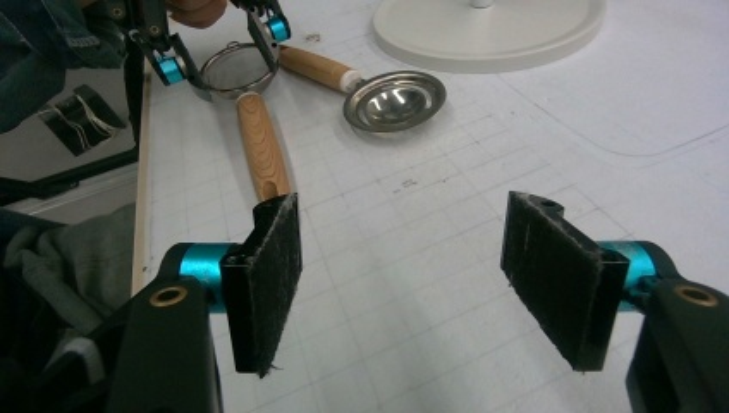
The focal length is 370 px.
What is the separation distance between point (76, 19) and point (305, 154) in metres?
0.224

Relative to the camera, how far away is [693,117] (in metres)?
0.225

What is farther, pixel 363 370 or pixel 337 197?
pixel 337 197

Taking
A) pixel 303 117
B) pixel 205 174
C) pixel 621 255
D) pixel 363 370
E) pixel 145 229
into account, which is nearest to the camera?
pixel 621 255

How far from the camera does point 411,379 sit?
15.2 centimetres

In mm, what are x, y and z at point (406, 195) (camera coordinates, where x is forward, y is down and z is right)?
(219, -7, 25)

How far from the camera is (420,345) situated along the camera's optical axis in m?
0.160

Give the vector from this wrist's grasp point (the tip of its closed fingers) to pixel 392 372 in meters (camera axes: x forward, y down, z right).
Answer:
(0.042, 0.061, 0.003)

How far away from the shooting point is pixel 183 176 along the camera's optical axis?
0.265 meters

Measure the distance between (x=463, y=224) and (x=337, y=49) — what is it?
0.240 m

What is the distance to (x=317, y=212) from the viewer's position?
22.1cm

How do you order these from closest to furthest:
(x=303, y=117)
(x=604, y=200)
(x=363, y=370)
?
(x=363, y=370)
(x=604, y=200)
(x=303, y=117)

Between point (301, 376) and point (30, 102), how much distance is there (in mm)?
352

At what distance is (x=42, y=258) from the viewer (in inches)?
12.32

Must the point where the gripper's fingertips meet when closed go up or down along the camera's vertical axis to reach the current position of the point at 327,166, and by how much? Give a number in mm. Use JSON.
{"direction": "up", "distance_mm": 35}

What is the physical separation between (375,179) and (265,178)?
6.6 centimetres

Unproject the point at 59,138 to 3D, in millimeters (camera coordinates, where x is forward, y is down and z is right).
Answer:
(1496, -275, -1232)

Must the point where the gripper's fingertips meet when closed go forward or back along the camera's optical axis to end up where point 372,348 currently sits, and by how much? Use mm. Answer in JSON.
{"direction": "forward", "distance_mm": 50}

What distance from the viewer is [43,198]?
1335mm

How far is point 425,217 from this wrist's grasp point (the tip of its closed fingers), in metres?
0.096

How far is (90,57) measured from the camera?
0.318 meters

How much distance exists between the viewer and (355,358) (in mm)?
161

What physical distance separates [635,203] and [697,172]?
1.65 inches

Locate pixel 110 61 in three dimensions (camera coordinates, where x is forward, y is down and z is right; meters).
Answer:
(0.326, -0.128, -0.223)

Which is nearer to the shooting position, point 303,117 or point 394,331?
point 394,331

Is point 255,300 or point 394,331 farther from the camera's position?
point 394,331
